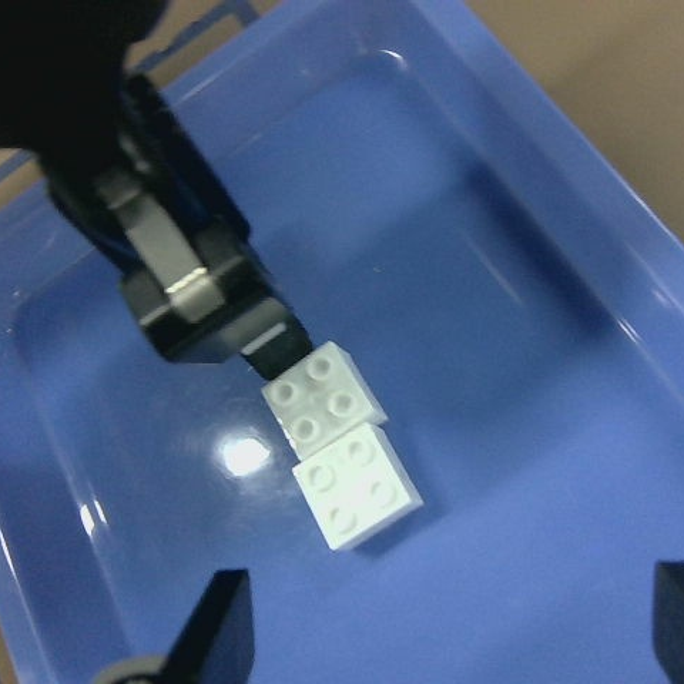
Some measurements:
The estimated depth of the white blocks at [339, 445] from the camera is 22.7 centimeters.
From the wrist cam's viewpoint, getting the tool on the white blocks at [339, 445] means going up.
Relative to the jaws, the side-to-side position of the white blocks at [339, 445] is 3.2 centimeters left.
